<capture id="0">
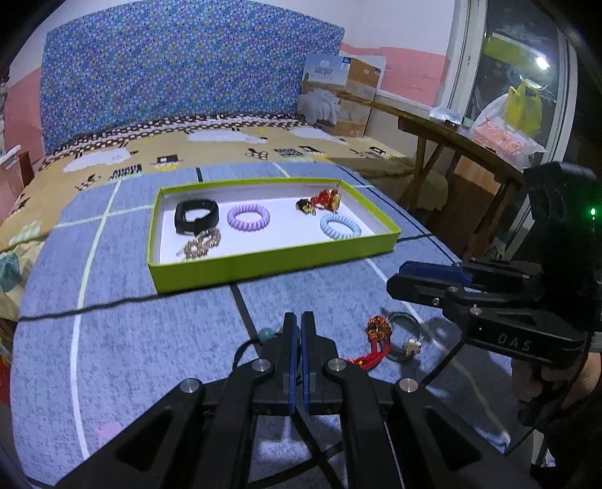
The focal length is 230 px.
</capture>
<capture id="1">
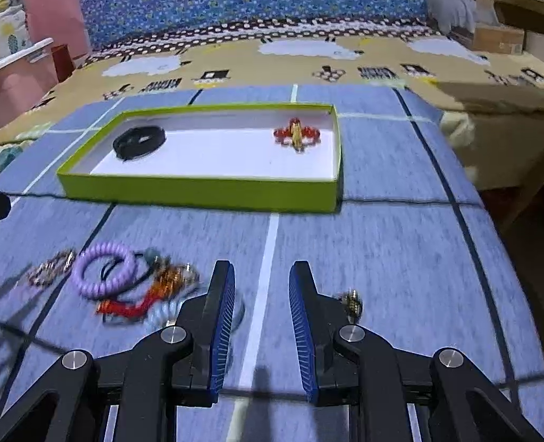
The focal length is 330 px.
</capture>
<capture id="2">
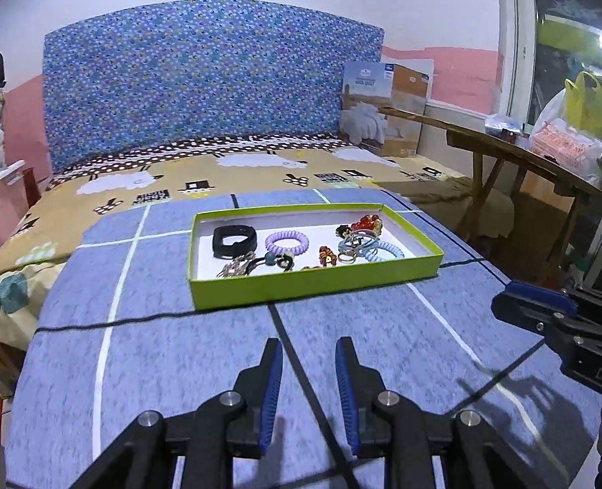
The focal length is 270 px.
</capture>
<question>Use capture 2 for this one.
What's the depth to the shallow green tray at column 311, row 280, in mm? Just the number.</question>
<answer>250</answer>
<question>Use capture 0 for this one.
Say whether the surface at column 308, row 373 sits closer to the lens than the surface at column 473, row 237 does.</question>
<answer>yes</answer>
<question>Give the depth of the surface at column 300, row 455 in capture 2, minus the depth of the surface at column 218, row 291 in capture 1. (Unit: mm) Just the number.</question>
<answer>25</answer>
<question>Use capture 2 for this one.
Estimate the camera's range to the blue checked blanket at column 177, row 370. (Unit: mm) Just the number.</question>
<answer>174</answer>
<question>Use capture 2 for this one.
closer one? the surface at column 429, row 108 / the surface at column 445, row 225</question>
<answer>surface at column 445, row 225</answer>
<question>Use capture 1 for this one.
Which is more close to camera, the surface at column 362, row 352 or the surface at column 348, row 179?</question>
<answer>surface at column 362, row 352</answer>
